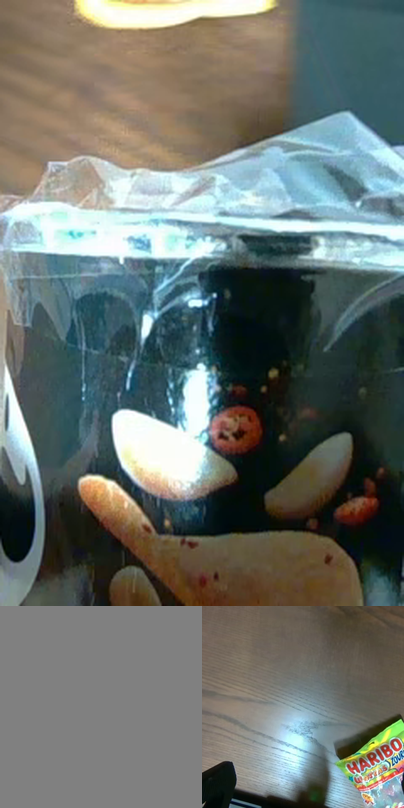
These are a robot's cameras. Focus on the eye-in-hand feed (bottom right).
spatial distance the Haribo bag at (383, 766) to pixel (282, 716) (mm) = 204
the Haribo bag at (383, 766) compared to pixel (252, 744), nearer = Haribo bag at (383, 766)
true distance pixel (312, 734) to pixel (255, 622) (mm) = 225
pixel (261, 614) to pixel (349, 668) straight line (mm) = 178
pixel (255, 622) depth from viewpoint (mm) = 323
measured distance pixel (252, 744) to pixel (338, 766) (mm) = 173
